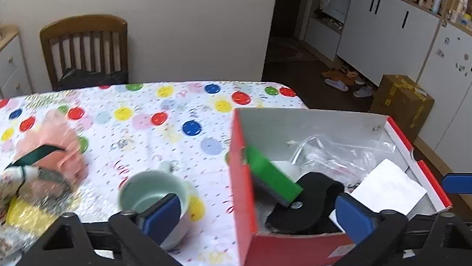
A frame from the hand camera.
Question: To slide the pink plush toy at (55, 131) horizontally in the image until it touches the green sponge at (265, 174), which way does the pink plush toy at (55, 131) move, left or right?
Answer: right

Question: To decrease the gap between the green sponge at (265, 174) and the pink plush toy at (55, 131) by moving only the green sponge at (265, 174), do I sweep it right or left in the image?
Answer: left

